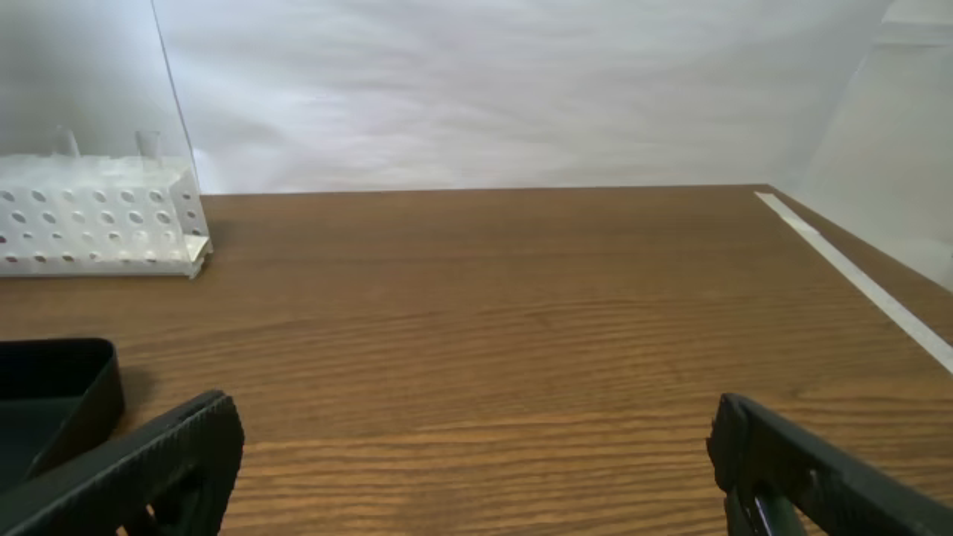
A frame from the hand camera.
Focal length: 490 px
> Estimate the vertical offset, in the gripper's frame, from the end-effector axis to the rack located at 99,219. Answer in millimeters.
Move 79 mm down.
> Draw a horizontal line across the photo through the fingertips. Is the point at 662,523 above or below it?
The point at 662,523 appears below the fingertips in the photo.
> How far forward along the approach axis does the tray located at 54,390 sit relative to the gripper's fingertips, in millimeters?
Close to 159 mm.
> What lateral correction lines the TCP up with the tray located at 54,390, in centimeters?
27.3 cm left.
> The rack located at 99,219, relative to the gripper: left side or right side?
Hmm, left.
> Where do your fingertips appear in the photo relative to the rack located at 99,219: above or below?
The fingertips appear below the rack located at 99,219 in the photo.
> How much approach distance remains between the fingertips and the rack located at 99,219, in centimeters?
The rack located at 99,219 is 29.7 cm ahead.
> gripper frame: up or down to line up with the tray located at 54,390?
It's down.
